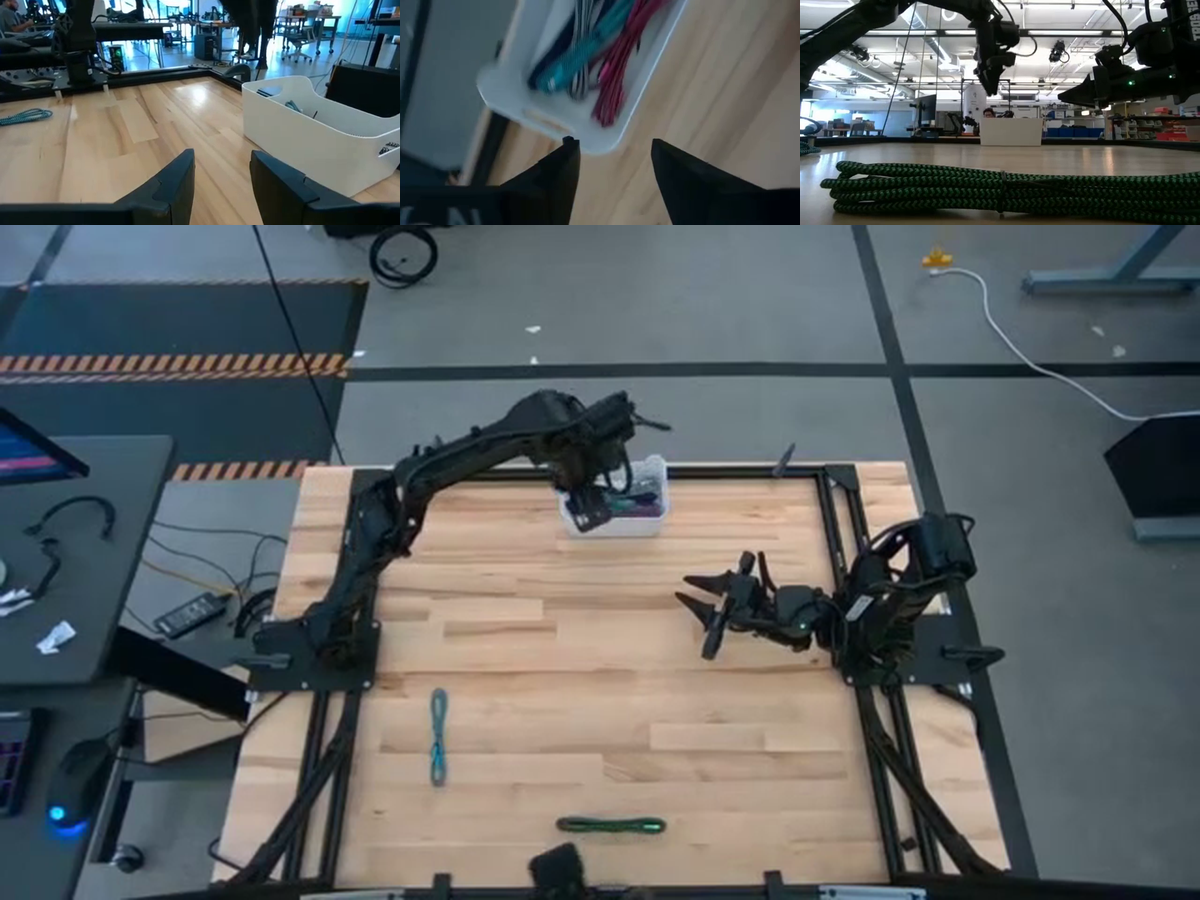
distance gripper fingertips→the bin at pixel (328, 132)? Reply in plain English.

I estimate 15.8 cm.

